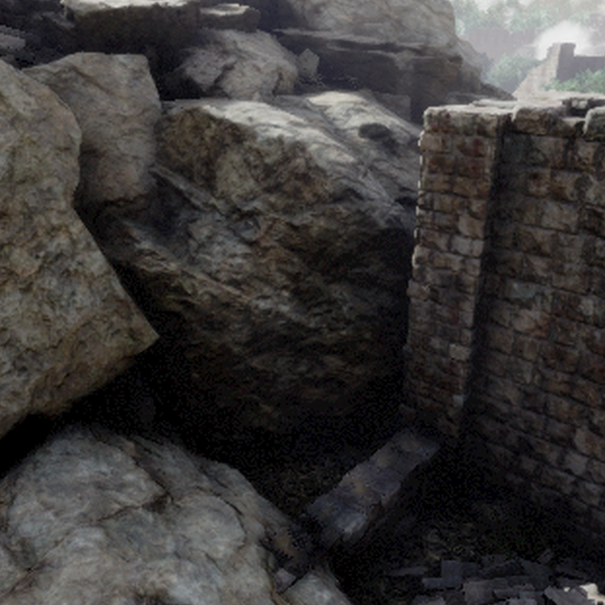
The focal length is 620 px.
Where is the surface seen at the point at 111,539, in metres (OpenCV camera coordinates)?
(-2.52, 3.16, 8.46)

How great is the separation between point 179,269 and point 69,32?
5.90 m

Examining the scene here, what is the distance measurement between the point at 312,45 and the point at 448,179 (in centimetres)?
1192

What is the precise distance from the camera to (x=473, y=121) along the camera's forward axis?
31.9 feet

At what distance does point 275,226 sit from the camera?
12.2 meters

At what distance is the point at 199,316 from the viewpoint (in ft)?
39.9

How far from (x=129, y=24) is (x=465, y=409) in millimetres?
11132

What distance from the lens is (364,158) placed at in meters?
14.8

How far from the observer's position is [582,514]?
35.4ft

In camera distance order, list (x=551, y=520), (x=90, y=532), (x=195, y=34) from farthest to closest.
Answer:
(x=195, y=34), (x=551, y=520), (x=90, y=532)

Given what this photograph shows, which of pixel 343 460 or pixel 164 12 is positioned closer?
pixel 343 460

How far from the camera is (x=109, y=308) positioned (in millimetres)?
11220

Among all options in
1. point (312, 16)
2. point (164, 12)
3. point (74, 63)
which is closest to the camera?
point (74, 63)

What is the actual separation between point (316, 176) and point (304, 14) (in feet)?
38.4

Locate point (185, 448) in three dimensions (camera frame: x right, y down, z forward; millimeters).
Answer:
(-2204, 2796, 12089)

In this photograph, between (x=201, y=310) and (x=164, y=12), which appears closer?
(x=201, y=310)

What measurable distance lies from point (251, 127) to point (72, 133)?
10.9ft

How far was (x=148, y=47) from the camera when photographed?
15.3m

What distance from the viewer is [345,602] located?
8526 millimetres

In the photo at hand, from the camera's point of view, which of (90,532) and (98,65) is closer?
(90,532)

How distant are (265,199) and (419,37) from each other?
1368 cm

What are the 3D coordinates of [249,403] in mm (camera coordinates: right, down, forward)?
(-1056, 2099, 13023)

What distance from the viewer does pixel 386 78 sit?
19.9 meters
